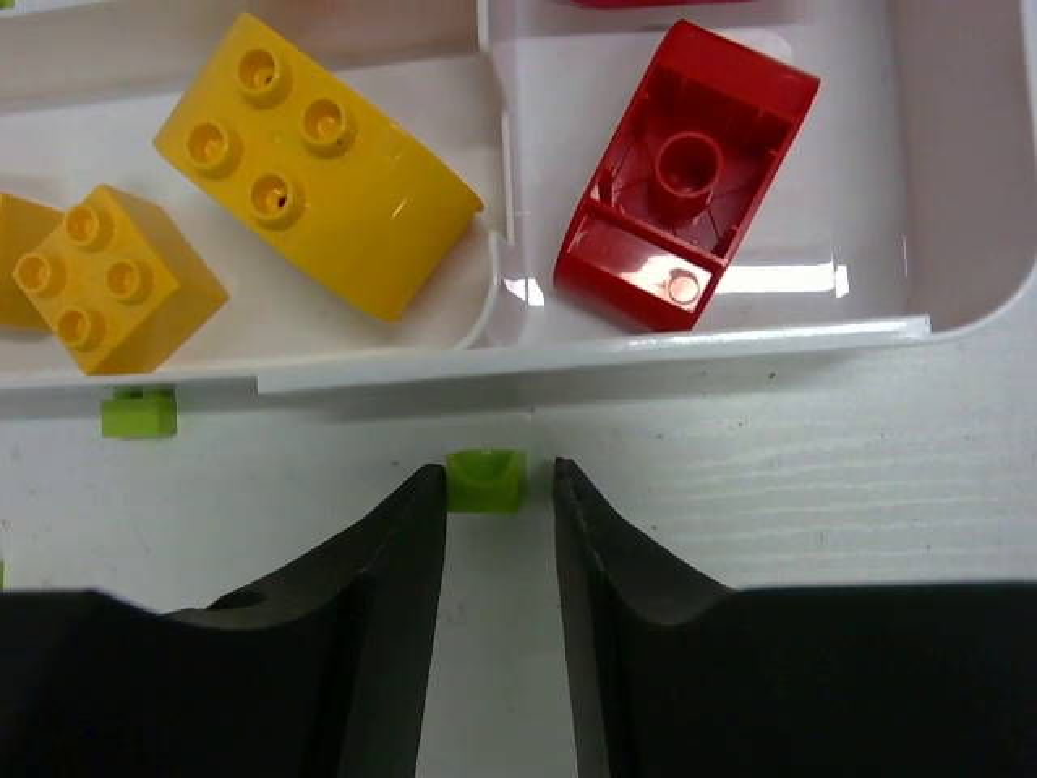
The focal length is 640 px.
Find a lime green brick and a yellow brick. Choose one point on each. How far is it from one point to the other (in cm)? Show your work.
Lime green brick: pixel (483, 477), depth ≈ 14.4 cm
Yellow brick: pixel (276, 138), depth ≈ 11.5 cm
Offset in the image plane ≈ 7.4 cm
Depth offset = 14.4 − 11.5 = 2.9 cm
Distance = √(offset in the image plane² + depth offset²) = √(7.4² + 2.9²) = 7.9 cm
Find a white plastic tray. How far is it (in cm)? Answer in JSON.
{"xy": [891, 235], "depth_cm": 13.9}
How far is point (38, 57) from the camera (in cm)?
14.9
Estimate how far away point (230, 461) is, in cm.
16.5
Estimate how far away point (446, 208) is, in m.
0.123
